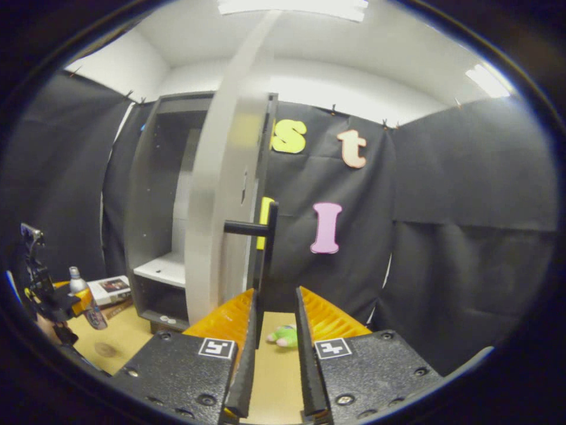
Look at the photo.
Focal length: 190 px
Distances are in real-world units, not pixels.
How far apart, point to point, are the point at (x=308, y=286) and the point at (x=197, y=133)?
106.5 centimeters

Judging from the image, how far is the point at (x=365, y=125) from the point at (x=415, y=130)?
35.2 centimeters

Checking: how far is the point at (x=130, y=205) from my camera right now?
42.2 centimeters

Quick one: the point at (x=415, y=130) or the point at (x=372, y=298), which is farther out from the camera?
The point at (x=372, y=298)

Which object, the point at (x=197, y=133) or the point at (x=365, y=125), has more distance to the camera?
The point at (x=365, y=125)

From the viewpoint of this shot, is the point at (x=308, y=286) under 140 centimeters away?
Yes

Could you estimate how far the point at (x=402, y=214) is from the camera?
96.6 centimeters

